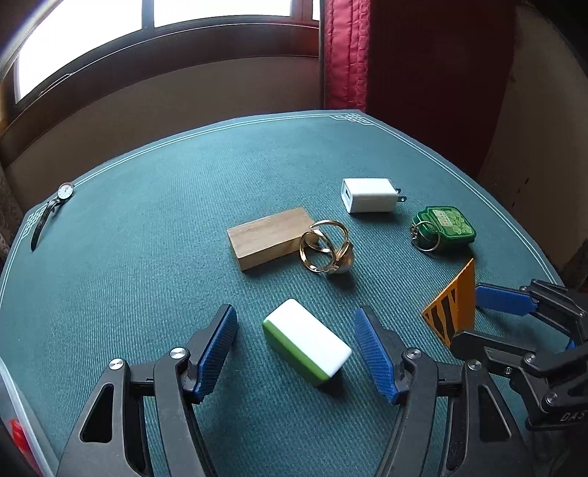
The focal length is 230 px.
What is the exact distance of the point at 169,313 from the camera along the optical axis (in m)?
0.120

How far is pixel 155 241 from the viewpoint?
0.157m

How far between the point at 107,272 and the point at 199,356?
0.430ft

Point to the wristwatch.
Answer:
(54, 203)

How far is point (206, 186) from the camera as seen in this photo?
0.673 ft

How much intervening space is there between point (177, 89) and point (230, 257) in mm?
549

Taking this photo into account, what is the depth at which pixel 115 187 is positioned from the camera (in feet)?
0.691

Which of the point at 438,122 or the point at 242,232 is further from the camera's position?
the point at 438,122

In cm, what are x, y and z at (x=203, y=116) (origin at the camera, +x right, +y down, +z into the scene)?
(-24.5, -35.6, 49.9)

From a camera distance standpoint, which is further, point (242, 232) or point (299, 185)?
point (299, 185)

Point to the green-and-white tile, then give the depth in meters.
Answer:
(307, 347), 0.087 meters

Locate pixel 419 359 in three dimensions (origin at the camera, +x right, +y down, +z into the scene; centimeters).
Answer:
(4.7, 4.2, 6.8)

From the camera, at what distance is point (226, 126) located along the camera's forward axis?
320 mm

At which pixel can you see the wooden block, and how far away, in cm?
[266, 237], 14.6 cm

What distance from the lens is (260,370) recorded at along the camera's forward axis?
0.341 feet

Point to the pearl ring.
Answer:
[327,251]

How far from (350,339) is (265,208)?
12.2cm

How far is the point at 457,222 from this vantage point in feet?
0.534

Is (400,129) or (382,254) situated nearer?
(382,254)

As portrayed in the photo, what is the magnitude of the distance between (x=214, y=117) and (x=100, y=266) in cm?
53.6

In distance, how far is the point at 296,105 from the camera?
605 mm
